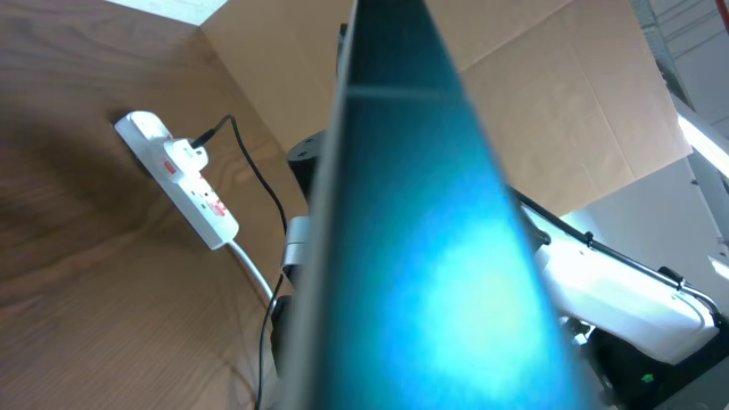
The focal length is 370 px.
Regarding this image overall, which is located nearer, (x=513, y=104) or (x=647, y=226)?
(x=513, y=104)

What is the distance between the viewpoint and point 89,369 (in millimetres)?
308

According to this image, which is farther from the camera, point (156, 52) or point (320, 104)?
point (320, 104)

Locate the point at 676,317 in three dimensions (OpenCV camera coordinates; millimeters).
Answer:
(247, 89, 292)

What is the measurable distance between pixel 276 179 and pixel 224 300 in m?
0.36

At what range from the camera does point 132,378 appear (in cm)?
33.5

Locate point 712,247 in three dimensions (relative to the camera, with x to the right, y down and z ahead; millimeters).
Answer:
(3096, 378, 3284)

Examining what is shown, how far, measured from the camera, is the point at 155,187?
479 millimetres

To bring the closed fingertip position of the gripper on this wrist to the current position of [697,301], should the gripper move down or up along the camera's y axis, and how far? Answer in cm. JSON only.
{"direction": "down", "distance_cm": 4.4}

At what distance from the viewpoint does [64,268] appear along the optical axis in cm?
33.0

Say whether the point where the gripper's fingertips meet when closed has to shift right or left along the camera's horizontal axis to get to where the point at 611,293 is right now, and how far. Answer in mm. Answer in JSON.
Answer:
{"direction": "right", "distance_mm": 193}

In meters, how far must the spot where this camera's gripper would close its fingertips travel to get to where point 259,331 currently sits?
0.47

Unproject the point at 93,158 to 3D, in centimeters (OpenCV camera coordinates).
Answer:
(-31.1, -5.3, 41.7)

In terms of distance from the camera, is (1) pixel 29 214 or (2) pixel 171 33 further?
(2) pixel 171 33

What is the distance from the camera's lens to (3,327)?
27.2cm

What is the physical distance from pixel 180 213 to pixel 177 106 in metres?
0.23

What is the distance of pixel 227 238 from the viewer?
0.52m

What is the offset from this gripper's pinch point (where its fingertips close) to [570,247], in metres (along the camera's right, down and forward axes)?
(0.155, -0.002, 0.184)

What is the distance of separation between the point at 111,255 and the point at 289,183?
0.49 metres

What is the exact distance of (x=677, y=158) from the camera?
2.582ft

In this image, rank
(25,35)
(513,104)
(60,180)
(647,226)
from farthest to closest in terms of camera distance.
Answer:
(647,226) > (513,104) > (25,35) > (60,180)

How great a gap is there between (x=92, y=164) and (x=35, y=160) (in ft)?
0.18

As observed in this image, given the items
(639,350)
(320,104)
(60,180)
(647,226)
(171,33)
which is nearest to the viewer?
(639,350)

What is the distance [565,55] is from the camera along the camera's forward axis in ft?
2.50

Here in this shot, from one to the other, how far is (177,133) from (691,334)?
664 mm

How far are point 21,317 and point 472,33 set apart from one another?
0.83m

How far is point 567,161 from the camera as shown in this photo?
828 mm
